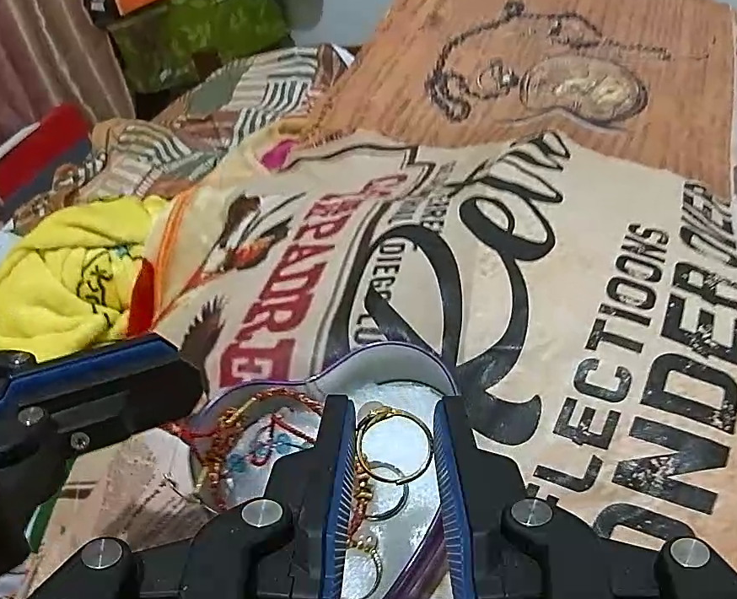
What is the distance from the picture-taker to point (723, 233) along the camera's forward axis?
269mm

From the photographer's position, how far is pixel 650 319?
0.197 metres

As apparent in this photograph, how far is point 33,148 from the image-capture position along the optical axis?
96.8cm

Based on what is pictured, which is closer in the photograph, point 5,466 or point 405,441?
point 5,466

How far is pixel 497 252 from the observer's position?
242 mm

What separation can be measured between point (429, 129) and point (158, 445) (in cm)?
35.7

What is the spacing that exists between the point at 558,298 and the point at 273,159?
40.5 cm

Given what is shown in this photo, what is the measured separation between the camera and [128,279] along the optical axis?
1.476ft

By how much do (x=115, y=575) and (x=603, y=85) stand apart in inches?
21.35

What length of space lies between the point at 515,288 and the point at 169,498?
0.179 metres

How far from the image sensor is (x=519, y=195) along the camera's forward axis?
0.279 metres

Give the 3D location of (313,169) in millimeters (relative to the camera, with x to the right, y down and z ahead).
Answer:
(-50, -117, 459)

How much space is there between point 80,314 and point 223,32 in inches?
50.30

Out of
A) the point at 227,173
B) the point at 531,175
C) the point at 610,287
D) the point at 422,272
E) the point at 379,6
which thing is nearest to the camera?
the point at 610,287

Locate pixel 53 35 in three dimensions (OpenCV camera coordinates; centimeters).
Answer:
(-108.6, -88.6, 137.2)

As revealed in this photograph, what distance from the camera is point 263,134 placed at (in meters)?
0.597

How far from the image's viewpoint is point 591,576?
62mm

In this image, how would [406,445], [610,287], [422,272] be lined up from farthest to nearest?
1. [422,272]
2. [610,287]
3. [406,445]

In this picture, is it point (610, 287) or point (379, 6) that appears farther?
point (379, 6)

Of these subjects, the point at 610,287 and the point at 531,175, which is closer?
the point at 610,287

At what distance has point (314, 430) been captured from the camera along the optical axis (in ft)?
0.617

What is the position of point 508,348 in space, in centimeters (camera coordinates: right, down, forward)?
(5.8, 2.0, 21.1)

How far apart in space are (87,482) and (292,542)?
0.271m
